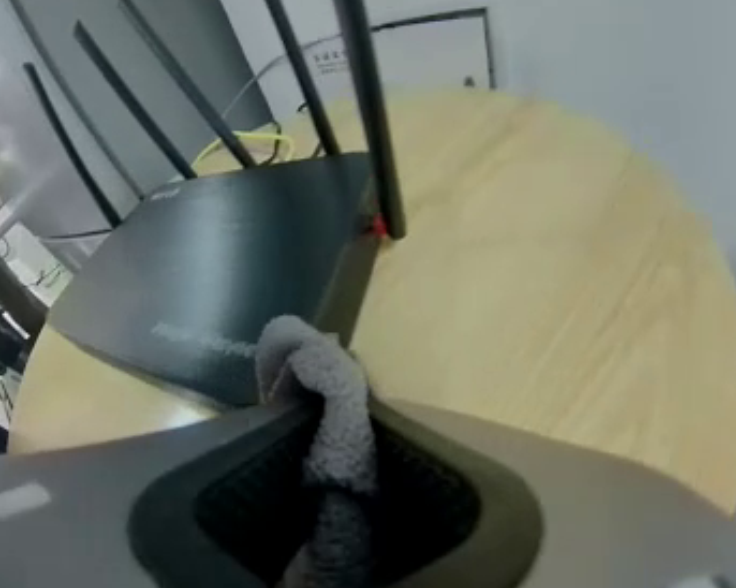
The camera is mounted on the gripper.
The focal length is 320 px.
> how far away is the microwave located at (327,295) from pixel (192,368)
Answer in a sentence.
I'd need a view that shows the microwave, and this one doesn't.
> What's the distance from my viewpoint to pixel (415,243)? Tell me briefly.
Approximately 7.7 in.
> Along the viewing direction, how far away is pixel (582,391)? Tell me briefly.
4.8 in, roughly.
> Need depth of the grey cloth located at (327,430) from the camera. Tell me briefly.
About 3.8 in.
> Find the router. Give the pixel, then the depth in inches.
(207,267), 6.5 in
